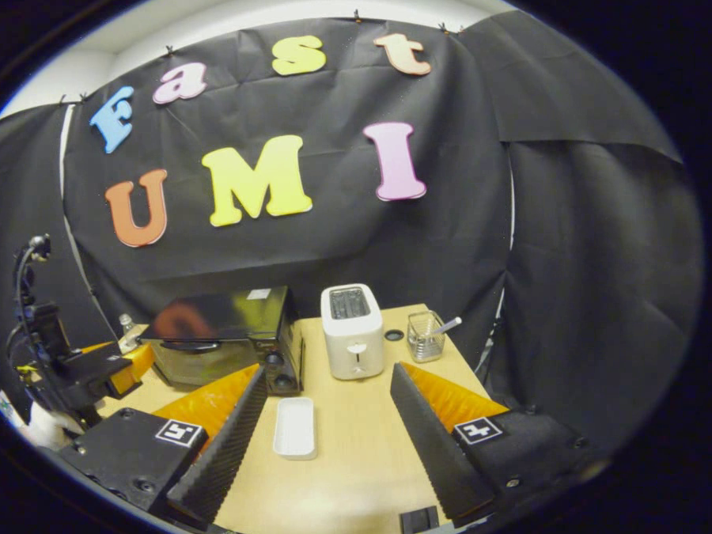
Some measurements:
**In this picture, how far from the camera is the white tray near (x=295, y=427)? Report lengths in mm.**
359 mm

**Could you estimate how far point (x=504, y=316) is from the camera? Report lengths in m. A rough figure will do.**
0.94 m

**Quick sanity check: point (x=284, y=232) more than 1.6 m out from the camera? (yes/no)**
No

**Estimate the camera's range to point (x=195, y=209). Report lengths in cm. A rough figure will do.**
71 cm

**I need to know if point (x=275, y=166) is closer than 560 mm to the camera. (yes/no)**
No

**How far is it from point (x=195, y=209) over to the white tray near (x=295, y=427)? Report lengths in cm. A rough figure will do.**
79 cm

